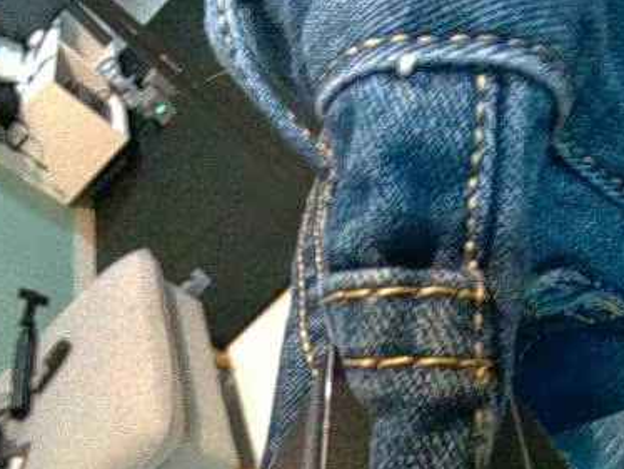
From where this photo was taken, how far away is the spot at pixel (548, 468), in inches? 2.7 in
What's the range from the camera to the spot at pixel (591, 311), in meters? 0.114 m
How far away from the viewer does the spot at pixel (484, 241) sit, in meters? 0.066 m
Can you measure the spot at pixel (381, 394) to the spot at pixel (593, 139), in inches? 2.4 in
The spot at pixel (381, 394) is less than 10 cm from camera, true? Yes
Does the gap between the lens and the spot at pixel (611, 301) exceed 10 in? No
